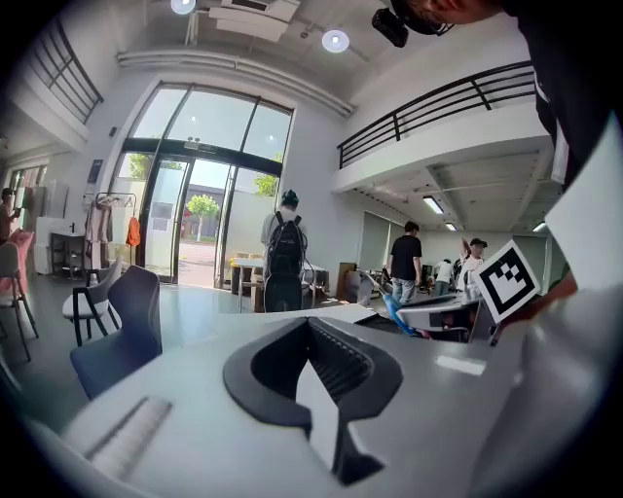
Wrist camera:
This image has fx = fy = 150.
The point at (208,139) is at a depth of 88.9 in.
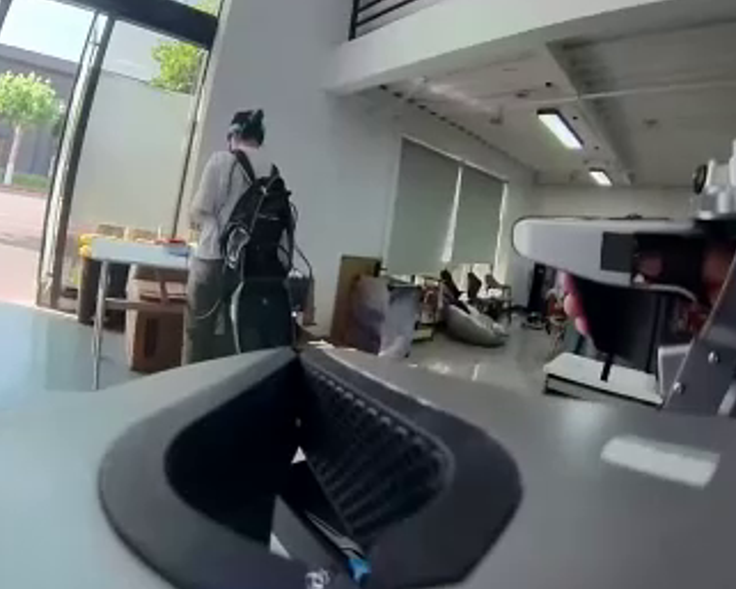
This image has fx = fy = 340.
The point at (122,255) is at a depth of 58.8 in.
